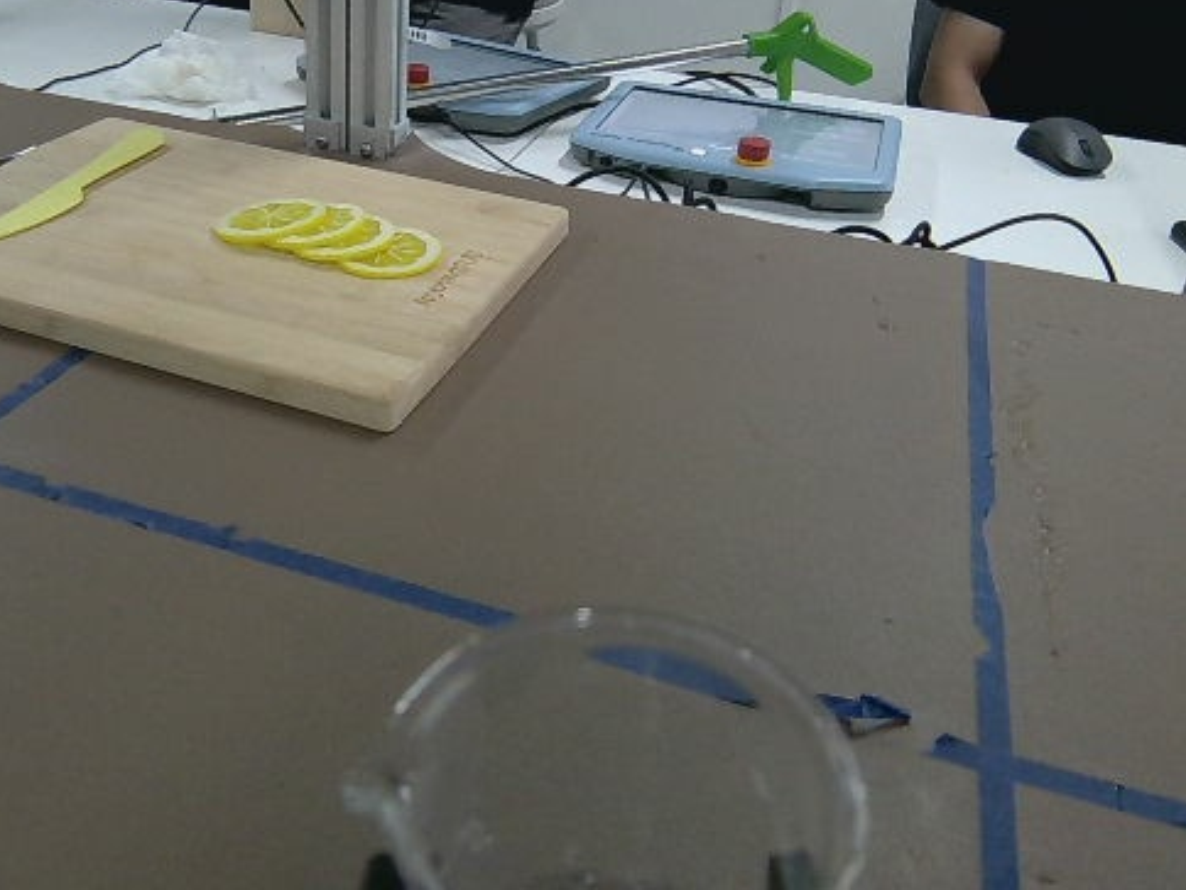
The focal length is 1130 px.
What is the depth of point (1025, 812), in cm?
32.8
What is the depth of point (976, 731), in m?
0.354
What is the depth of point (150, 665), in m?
0.359
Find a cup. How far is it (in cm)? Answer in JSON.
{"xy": [589, 749], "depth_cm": 34.2}
